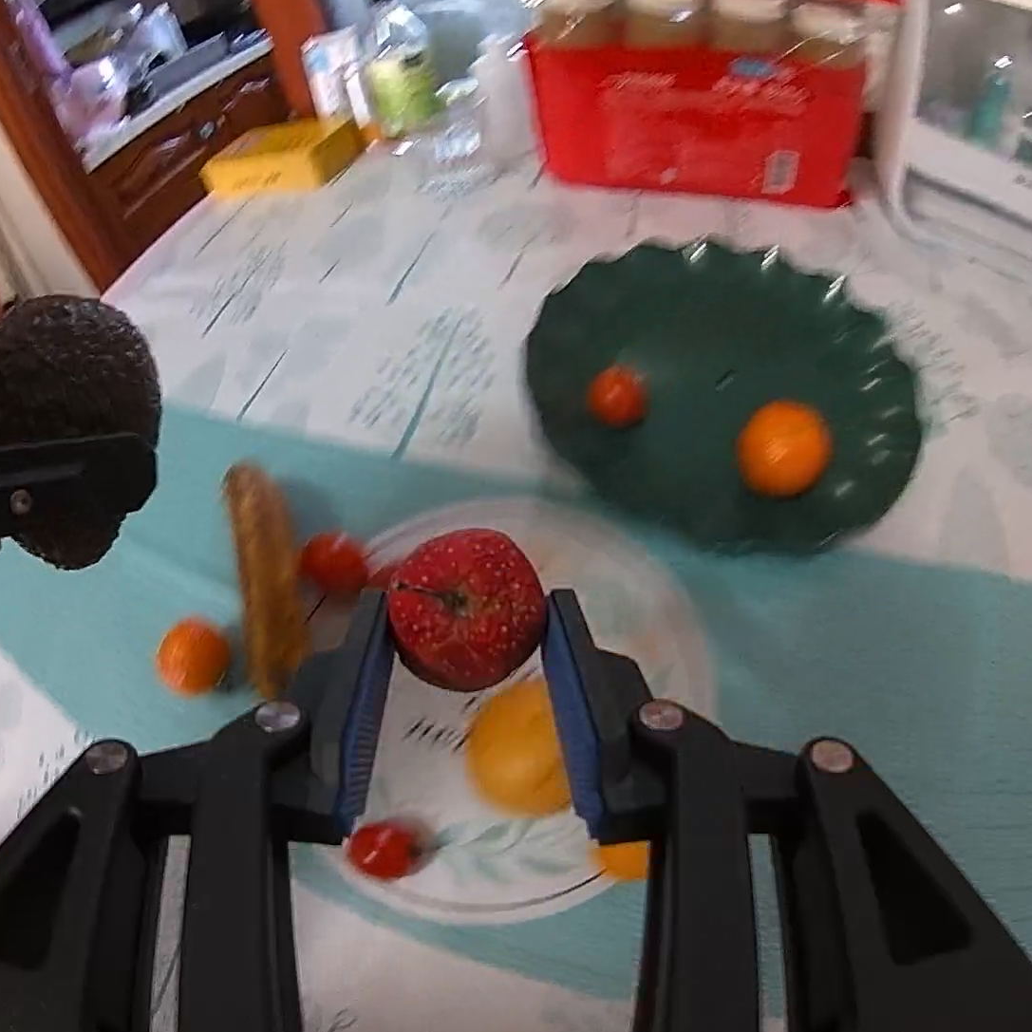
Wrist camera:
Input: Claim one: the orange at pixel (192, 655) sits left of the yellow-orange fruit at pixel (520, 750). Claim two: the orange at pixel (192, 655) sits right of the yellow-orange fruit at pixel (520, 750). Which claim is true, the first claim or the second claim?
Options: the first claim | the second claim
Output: the first claim
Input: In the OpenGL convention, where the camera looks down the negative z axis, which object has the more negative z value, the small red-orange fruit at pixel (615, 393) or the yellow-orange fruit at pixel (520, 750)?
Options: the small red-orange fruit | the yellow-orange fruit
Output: the small red-orange fruit
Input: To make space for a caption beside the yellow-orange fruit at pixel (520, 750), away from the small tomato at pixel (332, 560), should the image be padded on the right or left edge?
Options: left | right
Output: right
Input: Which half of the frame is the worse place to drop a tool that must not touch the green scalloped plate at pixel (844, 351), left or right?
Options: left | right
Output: right
